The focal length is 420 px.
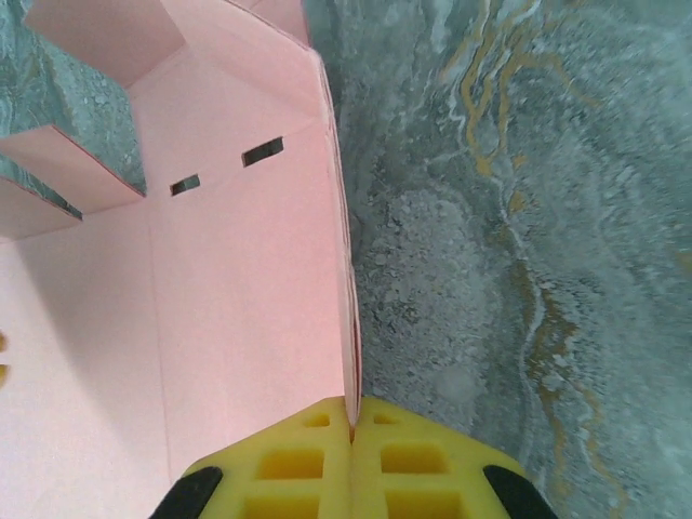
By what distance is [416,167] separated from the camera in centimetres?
13.9

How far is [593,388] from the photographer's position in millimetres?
123

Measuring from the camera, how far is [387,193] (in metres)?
0.143

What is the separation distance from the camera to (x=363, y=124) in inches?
5.72

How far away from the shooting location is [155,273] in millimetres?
179

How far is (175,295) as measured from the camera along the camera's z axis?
0.175 metres

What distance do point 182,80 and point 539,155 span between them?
137 mm

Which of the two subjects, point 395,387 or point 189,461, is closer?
point 395,387

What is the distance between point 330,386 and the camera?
0.468 ft

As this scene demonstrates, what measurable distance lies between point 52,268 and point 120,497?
11.3 cm

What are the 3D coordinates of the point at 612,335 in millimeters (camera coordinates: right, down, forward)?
(77, 22, 121)

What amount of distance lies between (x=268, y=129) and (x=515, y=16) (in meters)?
0.088

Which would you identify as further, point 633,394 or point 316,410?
point 633,394

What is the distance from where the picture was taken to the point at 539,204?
127mm

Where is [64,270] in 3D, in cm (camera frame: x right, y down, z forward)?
(-13.6, 0.5, 20.1)

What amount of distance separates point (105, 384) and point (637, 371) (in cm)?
20.8

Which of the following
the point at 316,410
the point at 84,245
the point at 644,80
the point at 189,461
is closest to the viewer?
the point at 316,410

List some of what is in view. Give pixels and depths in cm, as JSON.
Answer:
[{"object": "paper box", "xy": [239, 281], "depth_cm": 16.0}]
